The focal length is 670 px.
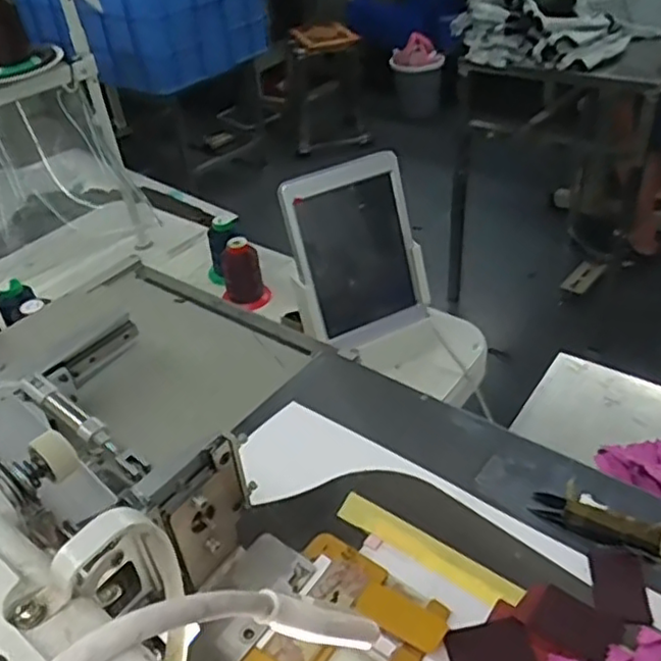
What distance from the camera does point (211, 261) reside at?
3.382ft

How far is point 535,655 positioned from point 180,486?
0.249 metres

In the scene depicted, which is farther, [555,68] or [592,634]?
[555,68]

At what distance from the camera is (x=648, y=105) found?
173.3 centimetres

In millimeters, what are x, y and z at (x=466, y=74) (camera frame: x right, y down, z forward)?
(399, -749, 1958)

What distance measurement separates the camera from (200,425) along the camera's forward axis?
62.3 centimetres

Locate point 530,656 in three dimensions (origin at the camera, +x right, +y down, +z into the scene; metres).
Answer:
(0.126, 0.205, 0.419)

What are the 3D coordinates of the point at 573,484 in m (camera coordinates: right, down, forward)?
(0.187, 0.118, 0.513)

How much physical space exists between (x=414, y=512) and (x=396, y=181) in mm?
423

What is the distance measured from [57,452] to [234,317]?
0.500 meters

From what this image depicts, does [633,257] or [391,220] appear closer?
[391,220]

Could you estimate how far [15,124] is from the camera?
886 mm

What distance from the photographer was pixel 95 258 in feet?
3.528

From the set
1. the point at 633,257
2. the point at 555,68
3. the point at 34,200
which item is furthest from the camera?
the point at 633,257

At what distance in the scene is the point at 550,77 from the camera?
5.970 ft

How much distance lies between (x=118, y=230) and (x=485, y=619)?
0.866 meters

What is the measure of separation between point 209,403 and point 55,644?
455 millimetres

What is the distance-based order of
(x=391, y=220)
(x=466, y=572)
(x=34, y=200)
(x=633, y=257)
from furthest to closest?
(x=633, y=257) > (x=34, y=200) > (x=391, y=220) > (x=466, y=572)

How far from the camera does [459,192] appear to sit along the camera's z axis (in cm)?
225.0

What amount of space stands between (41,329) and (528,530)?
55.8cm

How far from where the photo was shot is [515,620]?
0.439m

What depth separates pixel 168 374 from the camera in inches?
25.75

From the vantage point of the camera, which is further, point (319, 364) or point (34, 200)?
point (34, 200)
